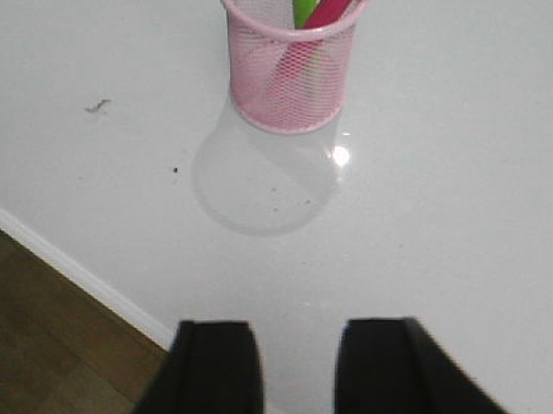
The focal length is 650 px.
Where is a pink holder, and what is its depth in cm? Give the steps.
Location: (286, 69)
Edge pixels: (227, 18), (349, 48)
Apparent span = √((349 - 227)² + (48 - 18)²) = 126 px
True span ≈ 7.4 cm
Depth = focal length · true span / apparent span = 650 · 7.4 / 126 = 38.2 cm
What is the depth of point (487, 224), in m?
0.413
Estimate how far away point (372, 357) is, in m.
0.102
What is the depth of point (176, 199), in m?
0.414
